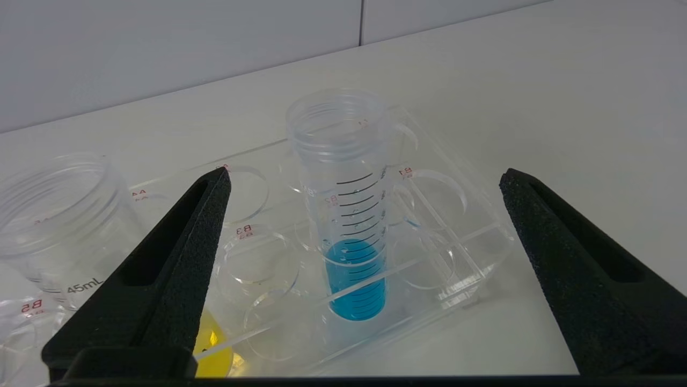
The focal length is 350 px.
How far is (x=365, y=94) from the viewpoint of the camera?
1.000 feet

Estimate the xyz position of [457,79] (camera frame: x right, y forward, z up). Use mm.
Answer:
(111, 325, 104)

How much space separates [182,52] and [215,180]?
0.225 metres

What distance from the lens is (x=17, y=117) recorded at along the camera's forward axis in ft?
0.888

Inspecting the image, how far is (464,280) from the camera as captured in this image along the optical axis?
0.203 m

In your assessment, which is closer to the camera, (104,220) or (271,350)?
(271,350)

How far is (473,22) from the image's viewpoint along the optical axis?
390 mm

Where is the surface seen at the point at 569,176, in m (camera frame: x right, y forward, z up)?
(0.171, 0.256, 0.011)

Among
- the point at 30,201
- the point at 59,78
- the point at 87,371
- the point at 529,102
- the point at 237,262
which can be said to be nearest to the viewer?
the point at 87,371

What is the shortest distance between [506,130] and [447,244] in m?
0.128

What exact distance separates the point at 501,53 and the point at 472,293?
0.269 m

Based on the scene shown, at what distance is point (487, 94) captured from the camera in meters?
0.313

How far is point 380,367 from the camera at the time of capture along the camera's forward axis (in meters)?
0.174

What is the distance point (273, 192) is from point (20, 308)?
154 millimetres

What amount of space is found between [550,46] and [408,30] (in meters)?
0.153

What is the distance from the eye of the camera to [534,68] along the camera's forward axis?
13.36 inches

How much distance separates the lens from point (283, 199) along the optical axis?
0.779ft

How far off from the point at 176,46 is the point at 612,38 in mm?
446

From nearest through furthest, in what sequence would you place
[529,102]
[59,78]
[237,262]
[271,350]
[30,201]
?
[271,350] < [237,262] < [30,201] < [59,78] < [529,102]

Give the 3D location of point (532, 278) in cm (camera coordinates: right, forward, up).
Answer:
(11.5, 20.6, -5.2)

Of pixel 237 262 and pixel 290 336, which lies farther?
pixel 237 262

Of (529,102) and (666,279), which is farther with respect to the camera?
(529,102)

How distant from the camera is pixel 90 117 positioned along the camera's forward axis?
283 millimetres
